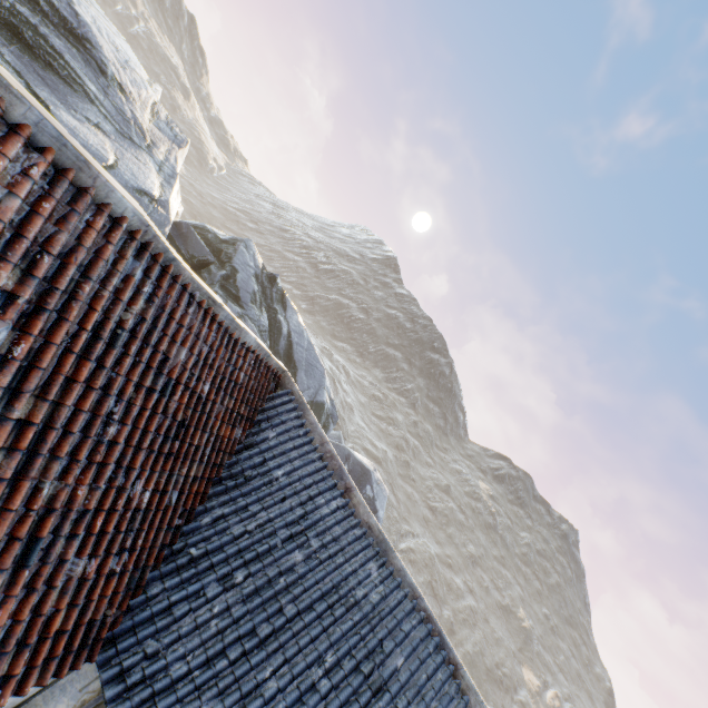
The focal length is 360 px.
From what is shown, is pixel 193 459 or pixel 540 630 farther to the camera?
pixel 540 630

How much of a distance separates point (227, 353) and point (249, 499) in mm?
2358

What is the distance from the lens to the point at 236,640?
4.50 m

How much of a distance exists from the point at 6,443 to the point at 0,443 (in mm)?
93

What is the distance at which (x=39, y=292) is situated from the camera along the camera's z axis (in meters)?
2.87

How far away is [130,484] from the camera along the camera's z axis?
4.07m

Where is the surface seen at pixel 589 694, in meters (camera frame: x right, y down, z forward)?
(43.20, 62.55, 65.54)

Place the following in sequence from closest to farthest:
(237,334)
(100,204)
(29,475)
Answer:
(29,475), (100,204), (237,334)

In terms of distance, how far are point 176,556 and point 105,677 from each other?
1.27 m

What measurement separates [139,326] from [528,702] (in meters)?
64.2

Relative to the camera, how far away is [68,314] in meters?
3.06

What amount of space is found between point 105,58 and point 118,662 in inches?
811

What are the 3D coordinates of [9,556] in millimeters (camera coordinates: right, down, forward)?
(-2798, 1639, 2884)

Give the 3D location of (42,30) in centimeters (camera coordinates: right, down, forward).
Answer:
(-1104, -1146, 1261)

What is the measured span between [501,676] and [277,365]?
187 ft

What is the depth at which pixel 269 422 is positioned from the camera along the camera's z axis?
6.76 m

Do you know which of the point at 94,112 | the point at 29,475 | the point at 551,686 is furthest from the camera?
the point at 551,686

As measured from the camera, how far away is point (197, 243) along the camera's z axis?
20.4 metres

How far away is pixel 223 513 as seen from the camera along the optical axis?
17.7ft

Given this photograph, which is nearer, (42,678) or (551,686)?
(42,678)

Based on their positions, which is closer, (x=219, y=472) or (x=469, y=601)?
(x=219, y=472)

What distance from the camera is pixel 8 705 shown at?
417 cm

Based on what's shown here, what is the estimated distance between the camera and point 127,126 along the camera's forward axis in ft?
50.8
